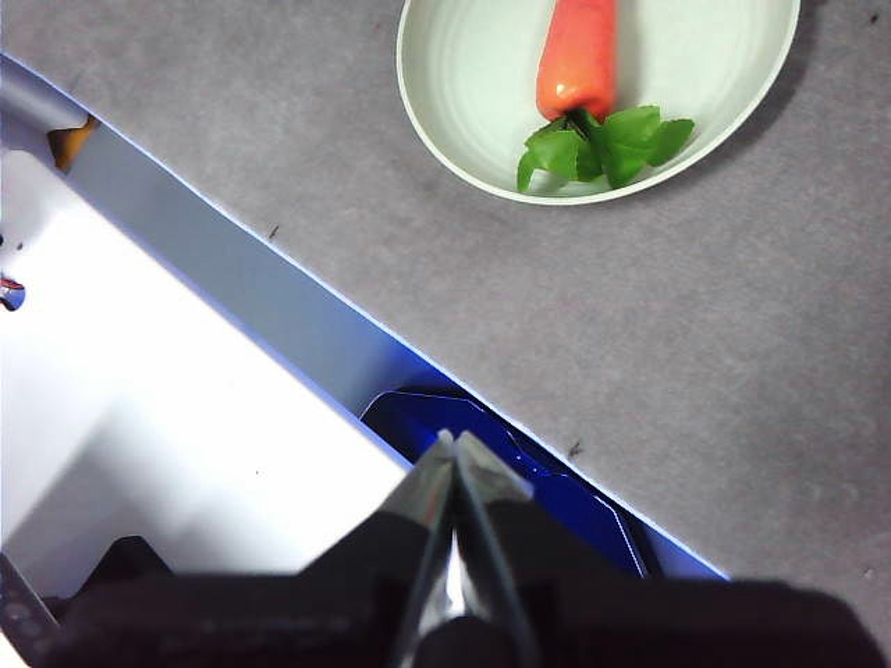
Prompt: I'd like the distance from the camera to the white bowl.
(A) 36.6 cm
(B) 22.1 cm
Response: (A)

